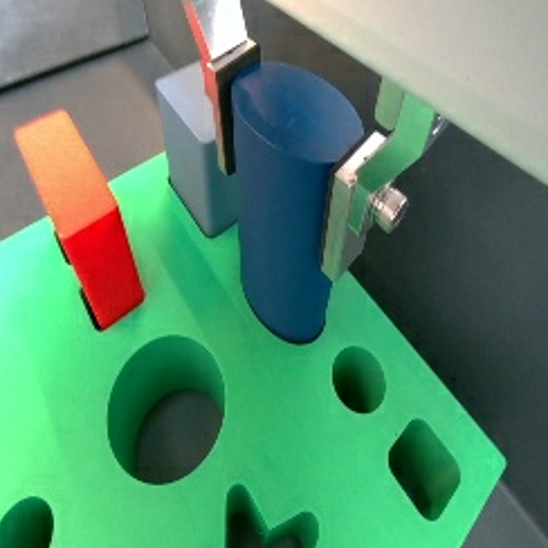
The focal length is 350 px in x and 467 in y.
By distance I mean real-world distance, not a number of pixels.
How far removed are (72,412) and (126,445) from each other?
0.113ft

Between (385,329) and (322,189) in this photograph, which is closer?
(322,189)

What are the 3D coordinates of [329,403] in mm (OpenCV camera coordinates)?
(26, 46, 166)

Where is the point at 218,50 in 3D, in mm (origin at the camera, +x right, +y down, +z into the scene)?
(-24, -72, 148)

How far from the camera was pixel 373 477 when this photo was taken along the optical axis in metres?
0.15

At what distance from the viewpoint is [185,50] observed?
0.34 m

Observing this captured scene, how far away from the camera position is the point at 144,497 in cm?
14.2

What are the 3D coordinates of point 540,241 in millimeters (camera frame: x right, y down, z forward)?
(123, -11, 162)

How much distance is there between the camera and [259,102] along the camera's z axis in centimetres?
14.3

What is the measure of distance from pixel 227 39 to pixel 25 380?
0.487 feet

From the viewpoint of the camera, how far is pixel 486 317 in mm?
188

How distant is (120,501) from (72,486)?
21mm

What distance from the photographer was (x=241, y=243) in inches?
7.07

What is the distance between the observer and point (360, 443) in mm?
159

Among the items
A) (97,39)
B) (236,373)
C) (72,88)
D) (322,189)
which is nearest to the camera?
(322,189)

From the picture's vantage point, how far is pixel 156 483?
18.9 cm

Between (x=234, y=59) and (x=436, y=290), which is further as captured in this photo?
(x=436, y=290)

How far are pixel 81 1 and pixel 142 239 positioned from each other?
0.924 ft

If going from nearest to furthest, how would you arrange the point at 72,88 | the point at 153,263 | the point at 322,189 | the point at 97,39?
the point at 322,189, the point at 153,263, the point at 72,88, the point at 97,39

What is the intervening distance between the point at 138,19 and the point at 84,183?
306 mm

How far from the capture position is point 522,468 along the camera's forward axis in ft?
0.63

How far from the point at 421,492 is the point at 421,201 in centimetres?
11.9

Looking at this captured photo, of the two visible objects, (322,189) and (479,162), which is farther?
(479,162)
